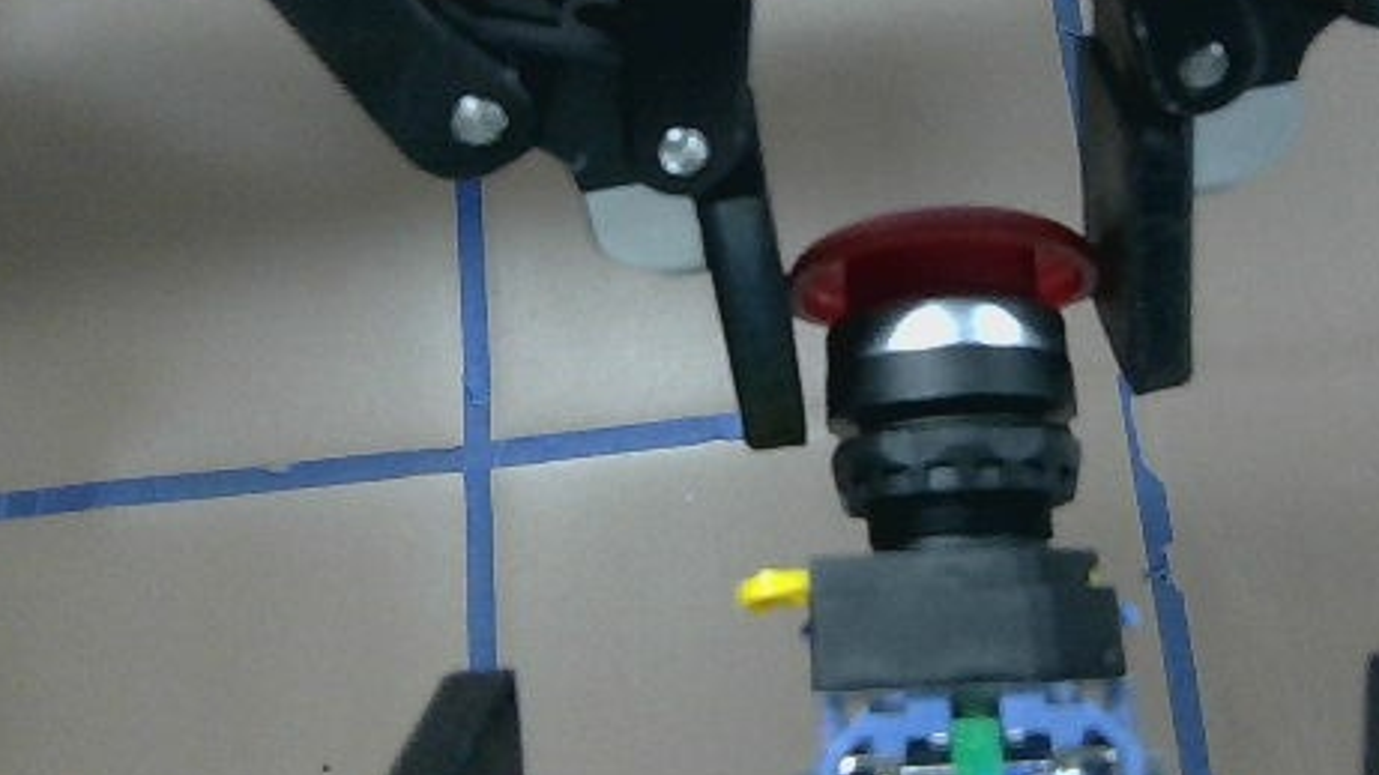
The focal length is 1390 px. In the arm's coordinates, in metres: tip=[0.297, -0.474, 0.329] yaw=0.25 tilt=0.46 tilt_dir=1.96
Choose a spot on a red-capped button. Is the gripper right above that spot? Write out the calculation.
Red-capped button: at (928, 252)
Going straight down, the gripper lands at: (934, 695)
Error right in the picture: about 0.002 m
Error up in the picture: about 0.047 m
Picture right, in the arm's axes = (cos(yaw), sin(yaw)) = (cos(0.25), sin(0.25)) = (0.969, 0.247)
Picture up, in the arm's axes = (-sin(yaw), cos(yaw)) = (-0.247, 0.969)
Move = error right * picture right + error up * picture up = 0.002 * (0.969, 0.247) + 0.047 * (-0.247, 0.969) = (-0.010, 0.046) m
Goal = tip + move = (0.297, -0.474) + (-0.010, 0.046) = (0.287, -0.428) m
Length of the move = sqrt((-0.010)^2 + 0.046^2) = 0.047 m
Lined up (within 0.02 m)? 0.047 >= 0.02, so no
